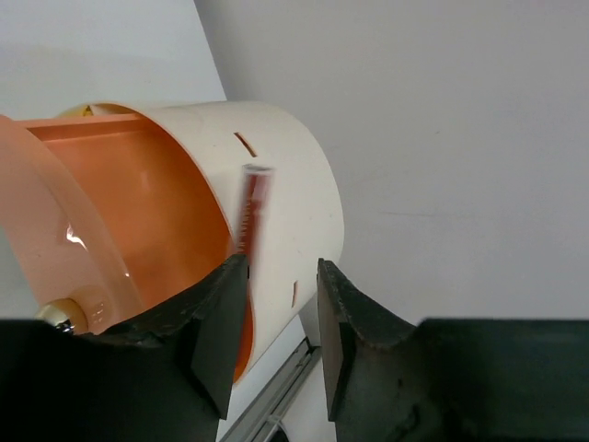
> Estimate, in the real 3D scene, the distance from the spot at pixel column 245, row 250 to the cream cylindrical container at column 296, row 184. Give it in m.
0.09 m
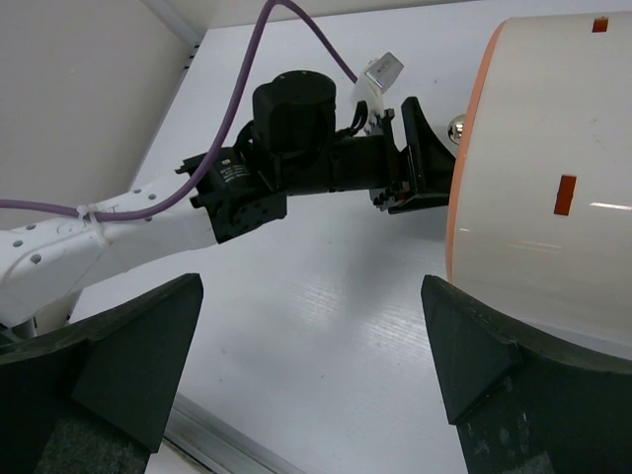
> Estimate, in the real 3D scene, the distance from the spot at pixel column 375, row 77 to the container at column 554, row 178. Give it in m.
0.24 m
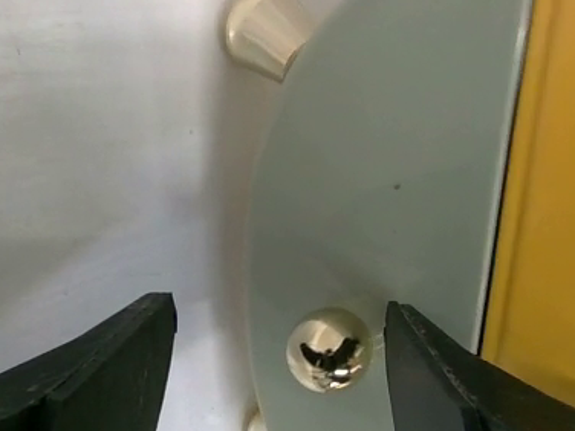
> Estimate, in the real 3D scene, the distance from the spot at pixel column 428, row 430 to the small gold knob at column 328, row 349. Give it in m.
0.05 m
